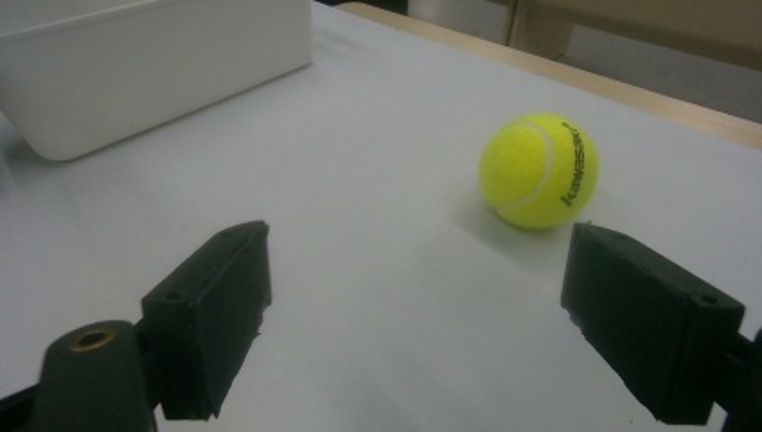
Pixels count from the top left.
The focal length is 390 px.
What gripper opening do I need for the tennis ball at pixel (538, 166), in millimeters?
62 millimeters
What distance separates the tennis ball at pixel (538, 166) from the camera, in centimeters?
20.8 centimeters
